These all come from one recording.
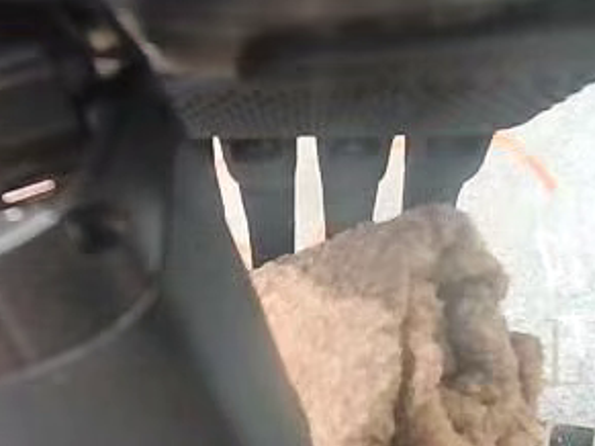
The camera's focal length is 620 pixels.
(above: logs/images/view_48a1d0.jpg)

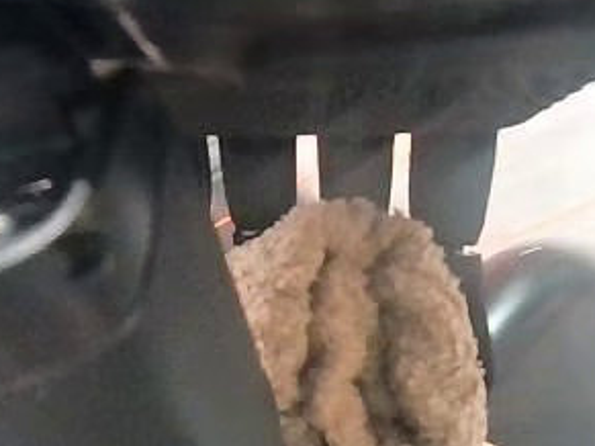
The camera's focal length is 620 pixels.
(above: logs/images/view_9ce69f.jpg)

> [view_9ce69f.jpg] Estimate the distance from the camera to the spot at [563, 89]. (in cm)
Roughly 6.9 centimetres.
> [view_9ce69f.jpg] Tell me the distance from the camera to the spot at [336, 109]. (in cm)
Roughly 7.3 centimetres.
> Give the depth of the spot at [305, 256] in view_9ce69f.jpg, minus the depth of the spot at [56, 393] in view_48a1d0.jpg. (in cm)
3.5 centimetres.
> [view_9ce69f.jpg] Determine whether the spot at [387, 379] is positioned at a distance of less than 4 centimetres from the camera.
Nope.
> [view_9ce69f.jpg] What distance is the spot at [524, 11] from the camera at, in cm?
Roughly 5.6 centimetres.
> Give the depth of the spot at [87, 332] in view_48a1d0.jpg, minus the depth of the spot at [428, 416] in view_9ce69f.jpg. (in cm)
-3.1 centimetres.
